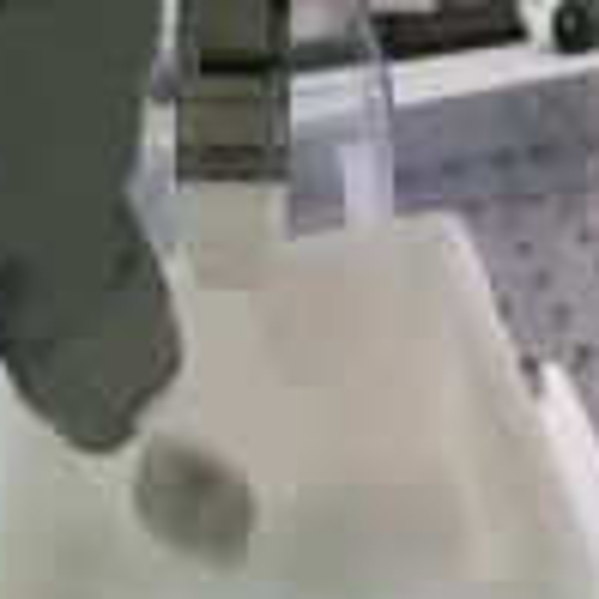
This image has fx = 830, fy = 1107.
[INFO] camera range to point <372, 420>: 20.6 cm.
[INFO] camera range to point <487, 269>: 31.5 cm.
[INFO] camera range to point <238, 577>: 19.7 cm.
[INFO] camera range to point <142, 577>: 20.3 cm.
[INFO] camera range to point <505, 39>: 91.8 cm.
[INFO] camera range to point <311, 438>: 20.9 cm.
